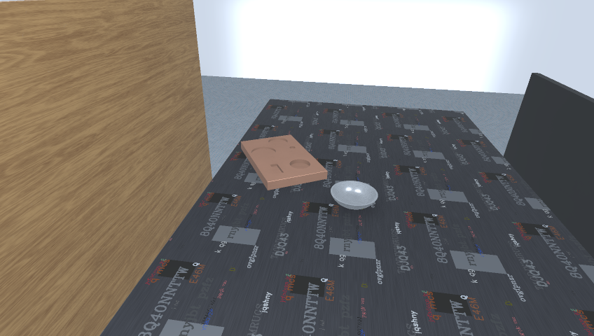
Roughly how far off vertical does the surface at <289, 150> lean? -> 87 degrees
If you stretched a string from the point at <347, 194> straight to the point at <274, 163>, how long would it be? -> 6.5 in
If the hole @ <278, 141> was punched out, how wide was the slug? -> 1.8 in
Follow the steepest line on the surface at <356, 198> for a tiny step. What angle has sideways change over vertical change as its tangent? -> 89 degrees
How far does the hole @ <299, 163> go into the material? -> 0.3 in
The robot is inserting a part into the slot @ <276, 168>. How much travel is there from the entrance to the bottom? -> 0.2 in
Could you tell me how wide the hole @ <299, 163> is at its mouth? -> 1.6 in
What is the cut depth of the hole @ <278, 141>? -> 0.2 in
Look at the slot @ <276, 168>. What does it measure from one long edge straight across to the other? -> 0.6 in
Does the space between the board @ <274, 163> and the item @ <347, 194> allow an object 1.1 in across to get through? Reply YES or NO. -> YES
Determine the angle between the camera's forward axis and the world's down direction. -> 62 degrees
